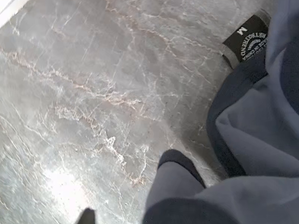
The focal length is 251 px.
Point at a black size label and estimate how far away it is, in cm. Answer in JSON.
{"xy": [245, 40], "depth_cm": 17.8}
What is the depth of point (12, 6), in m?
0.208
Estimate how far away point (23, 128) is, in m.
0.198
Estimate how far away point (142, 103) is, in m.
0.186
